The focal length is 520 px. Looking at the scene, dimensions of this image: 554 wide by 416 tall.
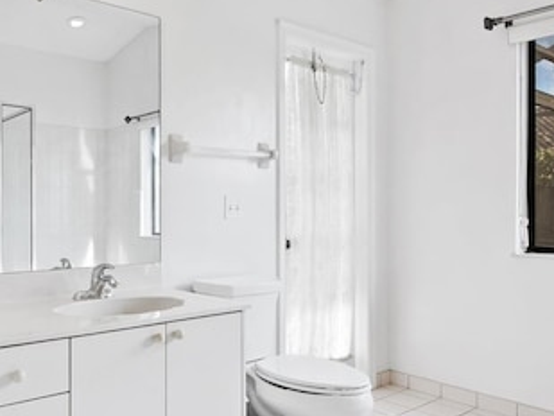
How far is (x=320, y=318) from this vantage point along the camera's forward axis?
3119 mm

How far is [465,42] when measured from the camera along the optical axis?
3.25m

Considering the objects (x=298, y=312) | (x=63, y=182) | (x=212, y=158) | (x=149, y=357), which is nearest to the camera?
(x=149, y=357)

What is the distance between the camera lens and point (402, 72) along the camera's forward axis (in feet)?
11.5

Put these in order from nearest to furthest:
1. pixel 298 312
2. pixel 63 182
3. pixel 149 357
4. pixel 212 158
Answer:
pixel 149 357, pixel 63 182, pixel 212 158, pixel 298 312

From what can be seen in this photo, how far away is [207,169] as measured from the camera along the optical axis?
7.87 feet

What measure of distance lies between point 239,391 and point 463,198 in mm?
1949

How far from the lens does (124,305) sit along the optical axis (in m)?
1.89

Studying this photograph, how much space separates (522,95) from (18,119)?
2599mm

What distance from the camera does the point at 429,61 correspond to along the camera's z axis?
11.1 feet

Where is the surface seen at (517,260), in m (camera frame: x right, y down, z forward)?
(1.24, 0.29, 3.08)

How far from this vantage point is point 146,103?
85.0 inches

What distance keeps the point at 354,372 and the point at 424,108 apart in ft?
6.03

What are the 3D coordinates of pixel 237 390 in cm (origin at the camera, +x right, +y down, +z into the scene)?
(-15, 66, 186)

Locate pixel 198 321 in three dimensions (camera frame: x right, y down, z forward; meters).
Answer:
(-0.27, 0.39, 1.72)

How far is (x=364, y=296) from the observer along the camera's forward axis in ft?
11.0

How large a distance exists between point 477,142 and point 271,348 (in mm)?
1696

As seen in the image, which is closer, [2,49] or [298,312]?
[2,49]

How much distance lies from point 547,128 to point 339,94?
3.57 feet

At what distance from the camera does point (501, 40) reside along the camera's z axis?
3.13 m

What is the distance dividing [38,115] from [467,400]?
9.19 ft

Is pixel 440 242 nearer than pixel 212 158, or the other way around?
pixel 212 158
